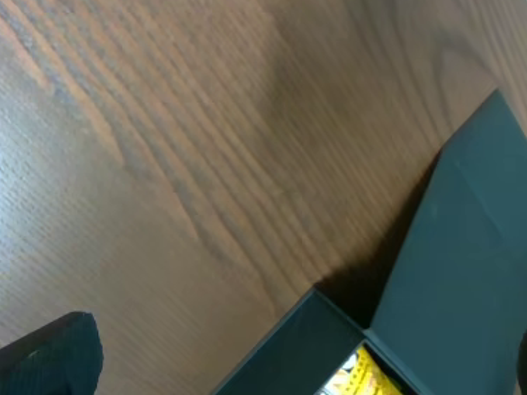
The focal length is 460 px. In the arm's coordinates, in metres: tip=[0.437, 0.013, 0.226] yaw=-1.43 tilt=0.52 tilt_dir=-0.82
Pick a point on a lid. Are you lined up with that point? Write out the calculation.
Lid: at (491, 231)
Spot straight below the gripper: (152, 172)
Offset right in the image: about 0.298 m
Offset up in the image: about -0.071 m
Image right, in the arm's axes = (cos(yaw), sin(yaw)) = (cos(-1.43), sin(-1.43)) = (0.140, -0.990)
Image up, in the arm's axes = (-sin(yaw), cos(yaw)) = (0.990, 0.140)
Move = offset right * image right + offset up * image up = 0.298 * (0.140, -0.990) + (-0.071) * (0.990, 0.140) = (-0.029, -0.305) m
New position = tip + move = (0.437, 0.013) + (-0.029, -0.305) = (0.408, -0.292) m
Distance to move = sqrt((-0.029)^2 + (-0.305)^2) = 0.306 m
Lined up (within 0.02 m)? 0.306 >= 0.02, so no
